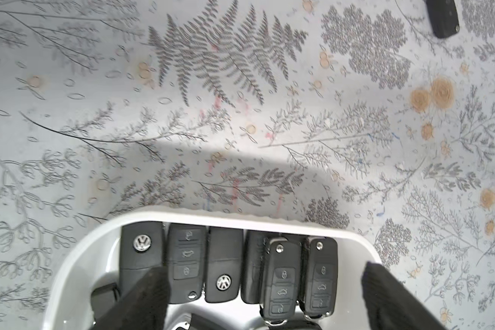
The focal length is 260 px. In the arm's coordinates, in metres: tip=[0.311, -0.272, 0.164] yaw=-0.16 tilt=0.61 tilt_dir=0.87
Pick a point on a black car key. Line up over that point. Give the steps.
Black car key: pixel (187, 237)
Where the gripper would land: (207, 195)
Error right in the image ≈ -0.019 m
Error up in the image ≈ -0.028 m
Image right, in the arm's axes = (cos(yaw), sin(yaw)) = (cos(-0.16), sin(-0.16)) = (0.987, -0.159)
Image up, in the arm's axes = (-sin(yaw), cos(yaw)) = (0.159, 0.987)
Move = error right × image right + error up × image up = -0.019 × (0.987, -0.159) + (-0.028) × (0.159, 0.987) = (-0.023, -0.025) m
Target = tip + move = (0.311, -0.272) + (-0.023, -0.025) = (0.288, -0.297) m
Distance to move = √((-0.023)² + (-0.025)²) = 0.034 m
Already lined up (within 0.02 m)? 0.034 ≥ 0.02, so no
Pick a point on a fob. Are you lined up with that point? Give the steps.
Fob: pixel (225, 239)
Where the gripper would land: (207, 195)
Error right in the image ≈ 0.014 m
Error up in the image ≈ -0.033 m
Image right, in the arm's axes = (cos(yaw), sin(yaw)) = (cos(-0.16), sin(-0.16)) = (0.987, -0.159)
Image up, in the arm's axes = (-sin(yaw), cos(yaw)) = (0.159, 0.987)
Move = error right × image right + error up × image up = 0.014 × (0.987, -0.159) + (-0.033) × (0.159, 0.987) = (0.009, -0.035) m
Target = tip + move = (0.311, -0.272) + (0.009, -0.035) = (0.320, -0.307) m
Distance to move = √(0.009² + (-0.035)²) = 0.036 m
Lined up (within 0.02 m)? 0.036 ≥ 0.02, so no
